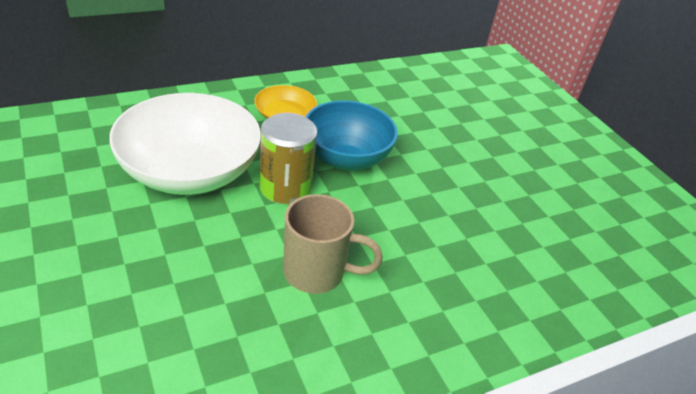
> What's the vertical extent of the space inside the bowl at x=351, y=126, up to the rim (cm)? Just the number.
6
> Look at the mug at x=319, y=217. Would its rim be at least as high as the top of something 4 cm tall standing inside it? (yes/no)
Yes.
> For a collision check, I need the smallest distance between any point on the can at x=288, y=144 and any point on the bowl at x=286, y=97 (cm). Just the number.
10
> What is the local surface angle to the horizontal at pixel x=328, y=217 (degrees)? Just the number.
89
